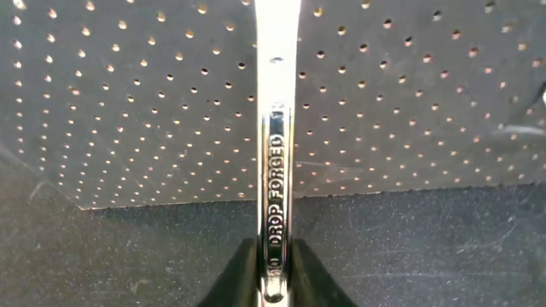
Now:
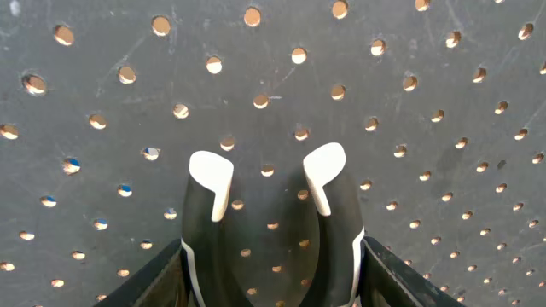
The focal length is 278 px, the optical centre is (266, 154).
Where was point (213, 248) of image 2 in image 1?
moved
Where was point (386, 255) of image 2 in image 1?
on the gripper
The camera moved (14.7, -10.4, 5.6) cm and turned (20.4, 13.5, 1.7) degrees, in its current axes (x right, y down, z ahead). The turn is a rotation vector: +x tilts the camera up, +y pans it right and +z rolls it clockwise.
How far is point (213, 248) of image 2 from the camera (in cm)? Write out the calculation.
In image 1: it moved, so can't triangulate
Depth by eye: about 8.1 cm
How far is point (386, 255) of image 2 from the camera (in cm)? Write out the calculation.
In image 1: it moves with the camera, so can't triangulate
Depth by eye: about 7.8 cm
